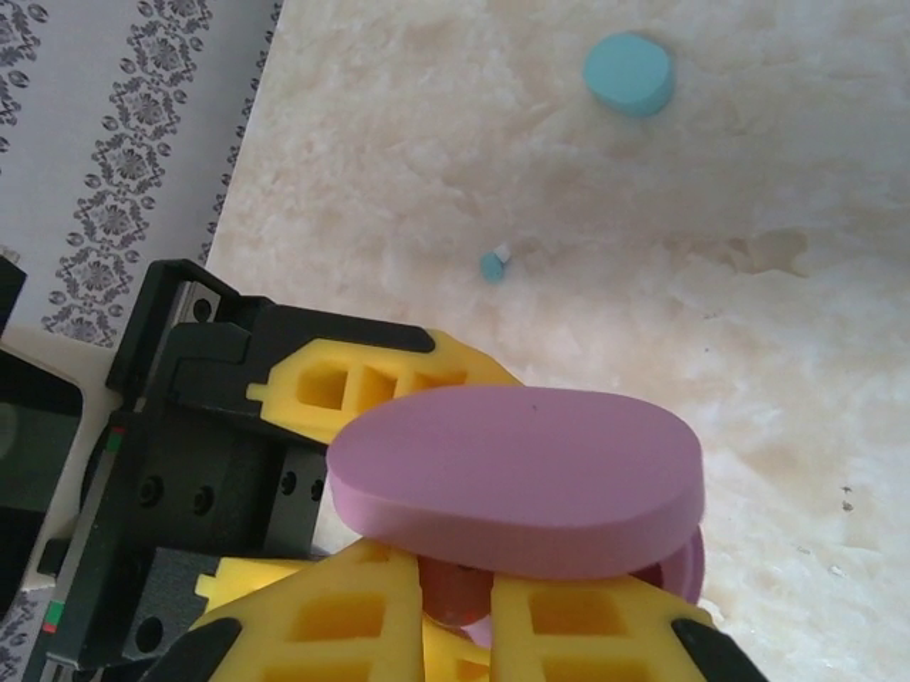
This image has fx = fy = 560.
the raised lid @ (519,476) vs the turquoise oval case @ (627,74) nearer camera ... The raised lid
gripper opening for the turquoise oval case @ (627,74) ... 2.4 inches
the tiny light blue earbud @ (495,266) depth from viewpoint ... 15.3 inches
